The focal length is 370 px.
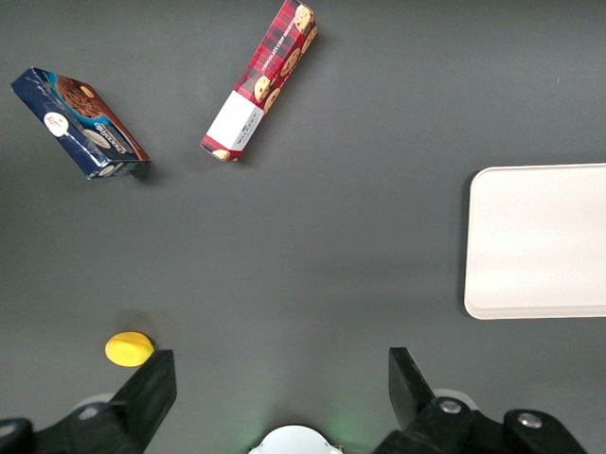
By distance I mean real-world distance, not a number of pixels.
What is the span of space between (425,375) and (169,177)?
0.589 meters

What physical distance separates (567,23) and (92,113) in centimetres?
72.9

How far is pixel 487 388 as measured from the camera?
68.9cm

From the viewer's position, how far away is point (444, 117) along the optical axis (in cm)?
58.9

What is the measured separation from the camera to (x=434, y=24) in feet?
1.839

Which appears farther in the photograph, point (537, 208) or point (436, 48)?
point (537, 208)

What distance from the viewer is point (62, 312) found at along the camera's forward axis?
686 millimetres

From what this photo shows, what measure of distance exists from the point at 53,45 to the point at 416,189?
2.068ft

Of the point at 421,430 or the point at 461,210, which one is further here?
the point at 461,210

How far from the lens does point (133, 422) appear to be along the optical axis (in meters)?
0.116

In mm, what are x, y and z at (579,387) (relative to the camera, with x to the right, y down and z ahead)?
(510, 290, 683)

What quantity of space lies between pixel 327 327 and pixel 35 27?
0.689 meters

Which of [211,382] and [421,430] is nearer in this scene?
[421,430]

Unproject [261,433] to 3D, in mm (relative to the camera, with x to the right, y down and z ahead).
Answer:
(-88, 403, 730)

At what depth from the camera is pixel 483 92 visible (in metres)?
0.579

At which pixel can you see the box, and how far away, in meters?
[260,81], 0.505 meters

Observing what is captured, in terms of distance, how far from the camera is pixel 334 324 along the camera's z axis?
67.4 cm

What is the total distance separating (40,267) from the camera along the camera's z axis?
66.7 centimetres
